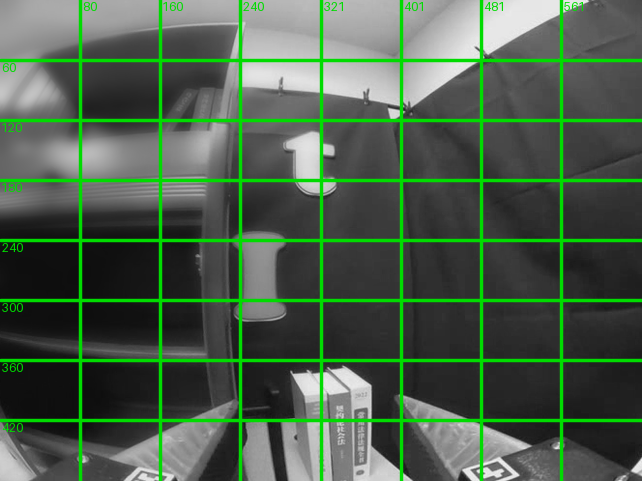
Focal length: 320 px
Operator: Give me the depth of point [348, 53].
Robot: Looks like 219.1 centimeters.
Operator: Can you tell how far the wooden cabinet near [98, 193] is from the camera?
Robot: Close to 37.8 centimeters.
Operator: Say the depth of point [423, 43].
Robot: It's roughly 197.0 centimeters from the lens.
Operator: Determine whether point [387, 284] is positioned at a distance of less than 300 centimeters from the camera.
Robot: yes
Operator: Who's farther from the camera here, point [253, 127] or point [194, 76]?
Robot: point [253, 127]
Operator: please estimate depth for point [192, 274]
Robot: Maybe 77.5 centimeters.
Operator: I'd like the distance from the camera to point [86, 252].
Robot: Around 68.2 centimeters.
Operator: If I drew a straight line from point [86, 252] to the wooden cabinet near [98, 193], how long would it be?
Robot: They're about 45.6 centimeters apart.
